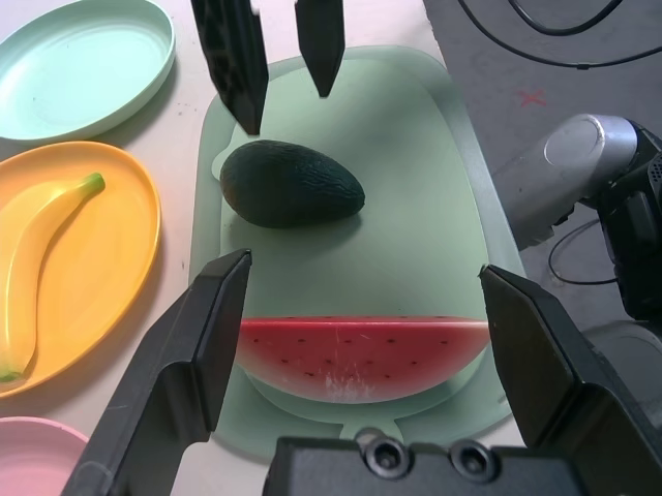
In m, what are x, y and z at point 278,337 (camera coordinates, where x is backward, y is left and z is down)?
(-0.166, 0.021, 0.035)

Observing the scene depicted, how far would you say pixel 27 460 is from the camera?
21.0 cm

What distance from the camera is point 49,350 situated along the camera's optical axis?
9.54 inches

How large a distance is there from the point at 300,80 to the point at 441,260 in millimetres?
205

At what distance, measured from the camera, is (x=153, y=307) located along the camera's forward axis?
25.6 centimetres

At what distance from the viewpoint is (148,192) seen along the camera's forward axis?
0.287m

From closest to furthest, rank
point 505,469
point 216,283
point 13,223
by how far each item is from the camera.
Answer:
1. point 505,469
2. point 216,283
3. point 13,223

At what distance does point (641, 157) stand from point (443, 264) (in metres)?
0.330

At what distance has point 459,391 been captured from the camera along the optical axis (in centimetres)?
20.2

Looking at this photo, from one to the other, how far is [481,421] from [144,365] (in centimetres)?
17.1

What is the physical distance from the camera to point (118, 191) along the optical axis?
0.300m

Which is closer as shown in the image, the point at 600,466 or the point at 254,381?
the point at 600,466

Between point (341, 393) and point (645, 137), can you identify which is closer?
point (341, 393)

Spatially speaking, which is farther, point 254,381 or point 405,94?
point 405,94

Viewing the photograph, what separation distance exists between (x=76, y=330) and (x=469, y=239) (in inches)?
9.64

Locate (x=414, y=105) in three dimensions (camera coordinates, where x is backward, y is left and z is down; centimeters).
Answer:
(-30.7, -6.2, -10.9)

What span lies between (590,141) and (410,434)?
0.390 meters

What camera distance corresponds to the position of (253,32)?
0.174 m

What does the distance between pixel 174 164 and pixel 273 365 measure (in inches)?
8.27

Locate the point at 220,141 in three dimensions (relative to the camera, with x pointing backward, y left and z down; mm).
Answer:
(-324, 88, -87)

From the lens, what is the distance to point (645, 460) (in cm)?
6.7

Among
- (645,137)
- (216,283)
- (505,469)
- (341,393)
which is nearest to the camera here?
(505,469)

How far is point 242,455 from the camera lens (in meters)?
0.205
